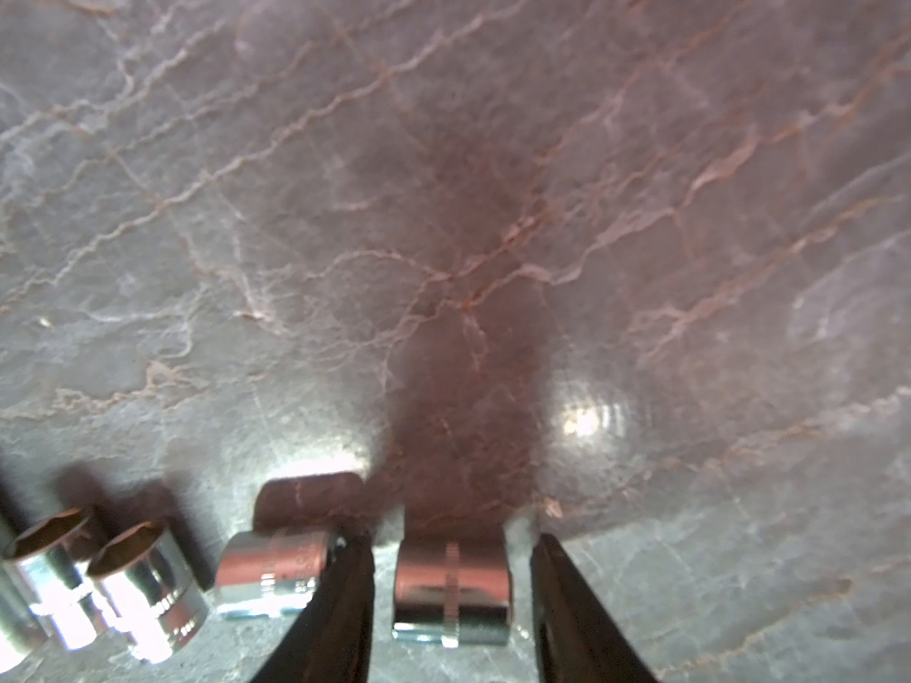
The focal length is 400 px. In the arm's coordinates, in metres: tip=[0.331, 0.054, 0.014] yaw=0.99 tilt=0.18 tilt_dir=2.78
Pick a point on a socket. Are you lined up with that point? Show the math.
Socket: pixel (450, 590)
Going straight down, the gripper lands at: (449, 564)
Offset right in the image ≈ 0.001 m
Offset up in the image ≈ 0.003 m
Image right, in the arm's axes = (cos(yaw), sin(yaw)) = (cos(0.99), sin(0.99)) = (0.549, 0.836)
Image up, in the arm's axes = (-sin(yaw), cos(yaw)) = (-0.836, 0.549)
Move = offset right · image right + offset up · image up = 0.001 · (0.549, 0.836) + 0.003 · (-0.836, 0.549) = (-0.002, 0.002) m
Goal = tip + move = (0.331, 0.054) + (-0.002, 0.002) = (0.329, 0.056) m
Length of the move = √((-0.002)² + 0.002²) = 0.003 m
Lined up (within 0.02 m)? 0.003 < 0.02, so yes
